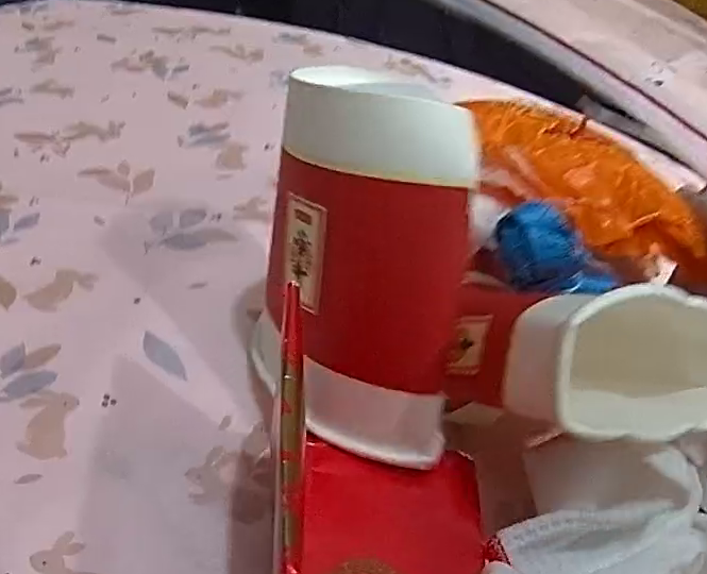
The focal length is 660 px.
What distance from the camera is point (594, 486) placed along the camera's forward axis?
150 millimetres

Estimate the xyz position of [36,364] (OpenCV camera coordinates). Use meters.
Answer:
(-0.097, 0.020, 0.184)

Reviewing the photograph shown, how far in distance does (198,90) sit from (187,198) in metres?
0.102

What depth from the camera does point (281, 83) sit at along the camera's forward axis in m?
0.351

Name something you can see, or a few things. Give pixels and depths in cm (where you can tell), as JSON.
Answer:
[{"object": "upturned red paper cup", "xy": [367, 285], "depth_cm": 15.2}, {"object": "red envelope", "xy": [287, 497]}, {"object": "gold emblem", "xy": [388, 572], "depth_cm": 13.7}]

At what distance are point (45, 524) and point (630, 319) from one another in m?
0.151

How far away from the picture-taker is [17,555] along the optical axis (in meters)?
0.139

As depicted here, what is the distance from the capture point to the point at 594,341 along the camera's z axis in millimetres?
133

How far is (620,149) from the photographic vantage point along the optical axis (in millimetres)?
225

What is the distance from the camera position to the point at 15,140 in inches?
10.81

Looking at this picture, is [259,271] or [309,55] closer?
[259,271]

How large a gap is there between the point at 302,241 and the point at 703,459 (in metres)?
0.124

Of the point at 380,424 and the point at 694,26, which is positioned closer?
the point at 380,424

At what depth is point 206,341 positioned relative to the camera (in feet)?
0.669

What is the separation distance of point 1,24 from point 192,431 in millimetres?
363

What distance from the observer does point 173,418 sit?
0.180m

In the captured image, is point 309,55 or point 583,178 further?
point 309,55

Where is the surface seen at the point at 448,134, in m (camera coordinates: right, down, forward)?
(0.022, -0.035, 0.146)
